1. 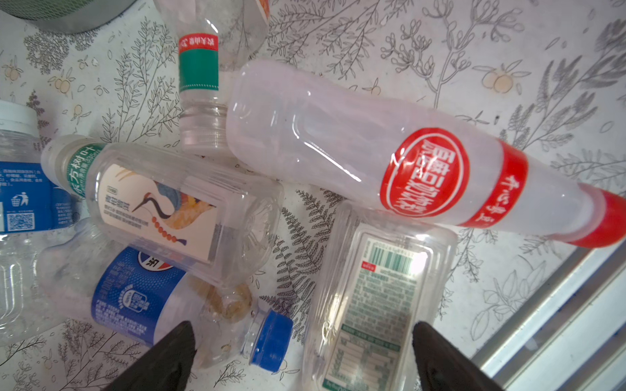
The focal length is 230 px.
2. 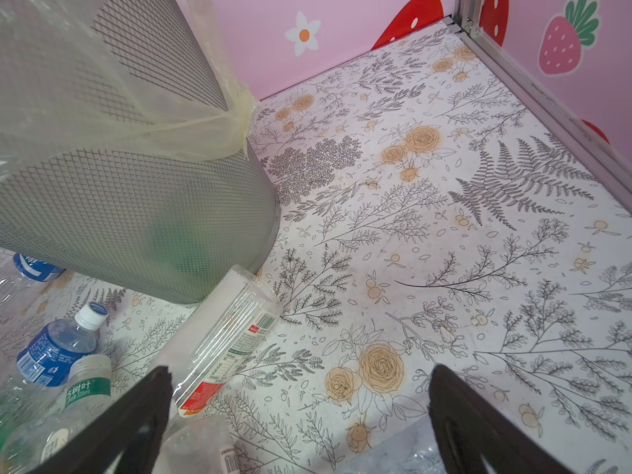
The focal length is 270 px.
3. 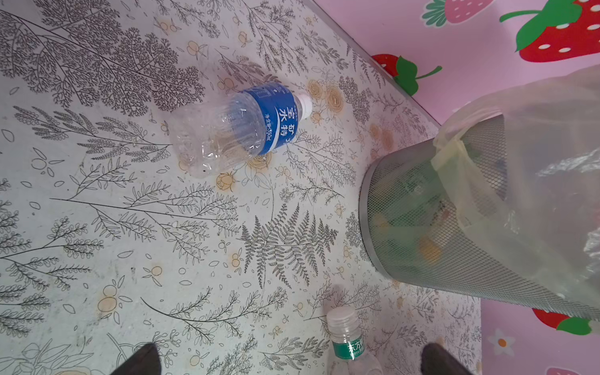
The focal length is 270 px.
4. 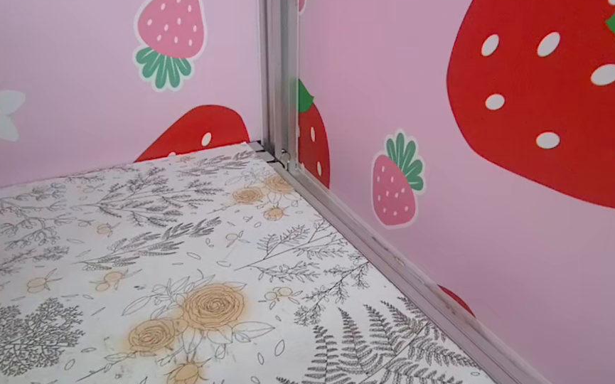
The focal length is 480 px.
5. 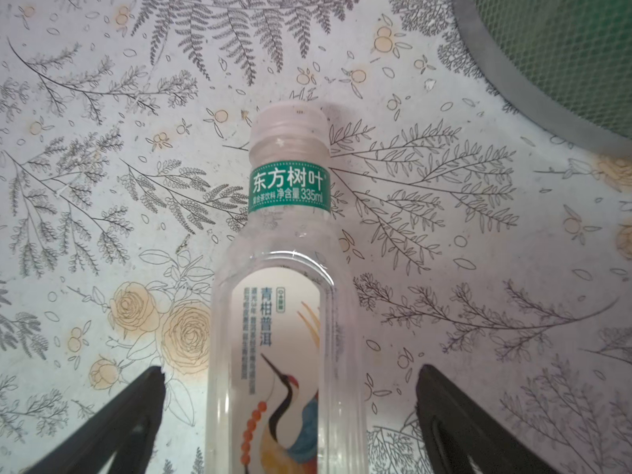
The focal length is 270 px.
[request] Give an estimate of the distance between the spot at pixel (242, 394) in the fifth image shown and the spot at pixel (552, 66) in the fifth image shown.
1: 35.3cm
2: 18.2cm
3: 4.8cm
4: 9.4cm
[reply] 2: 18.2cm
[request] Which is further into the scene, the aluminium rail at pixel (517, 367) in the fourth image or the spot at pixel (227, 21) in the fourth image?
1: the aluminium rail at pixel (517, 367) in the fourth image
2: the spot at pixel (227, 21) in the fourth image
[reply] 2: the spot at pixel (227, 21) in the fourth image
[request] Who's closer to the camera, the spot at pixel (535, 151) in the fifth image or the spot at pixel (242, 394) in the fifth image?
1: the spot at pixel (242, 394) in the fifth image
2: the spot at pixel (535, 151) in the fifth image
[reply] 1: the spot at pixel (242, 394) in the fifth image
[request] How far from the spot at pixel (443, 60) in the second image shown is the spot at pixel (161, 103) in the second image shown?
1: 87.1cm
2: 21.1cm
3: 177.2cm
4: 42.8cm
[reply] 4: 42.8cm
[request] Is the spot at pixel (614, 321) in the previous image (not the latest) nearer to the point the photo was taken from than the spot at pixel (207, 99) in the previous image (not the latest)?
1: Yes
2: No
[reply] 1: Yes
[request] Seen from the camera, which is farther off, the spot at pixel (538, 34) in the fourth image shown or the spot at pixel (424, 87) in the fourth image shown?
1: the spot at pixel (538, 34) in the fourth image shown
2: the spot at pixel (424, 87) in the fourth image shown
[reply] 2: the spot at pixel (424, 87) in the fourth image shown
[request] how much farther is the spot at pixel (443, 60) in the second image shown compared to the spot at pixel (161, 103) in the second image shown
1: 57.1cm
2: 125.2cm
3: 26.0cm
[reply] 3: 26.0cm
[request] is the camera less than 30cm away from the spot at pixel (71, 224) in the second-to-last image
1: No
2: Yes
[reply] 1: No
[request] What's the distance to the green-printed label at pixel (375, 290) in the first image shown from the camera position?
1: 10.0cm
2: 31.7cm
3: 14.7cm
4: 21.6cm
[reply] 1: 10.0cm
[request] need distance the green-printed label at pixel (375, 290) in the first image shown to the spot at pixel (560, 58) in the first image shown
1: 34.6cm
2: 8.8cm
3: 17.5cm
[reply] 3: 17.5cm
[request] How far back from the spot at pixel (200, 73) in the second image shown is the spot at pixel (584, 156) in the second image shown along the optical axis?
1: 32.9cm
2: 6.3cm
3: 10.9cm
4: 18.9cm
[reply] 3: 10.9cm
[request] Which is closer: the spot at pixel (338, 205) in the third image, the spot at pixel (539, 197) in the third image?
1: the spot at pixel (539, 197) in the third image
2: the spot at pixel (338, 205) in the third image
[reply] 1: the spot at pixel (539, 197) in the third image
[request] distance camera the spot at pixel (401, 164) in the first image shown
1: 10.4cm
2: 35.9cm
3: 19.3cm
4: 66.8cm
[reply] 1: 10.4cm
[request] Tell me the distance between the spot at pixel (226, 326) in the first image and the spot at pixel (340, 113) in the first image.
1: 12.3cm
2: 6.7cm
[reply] 1: 12.3cm
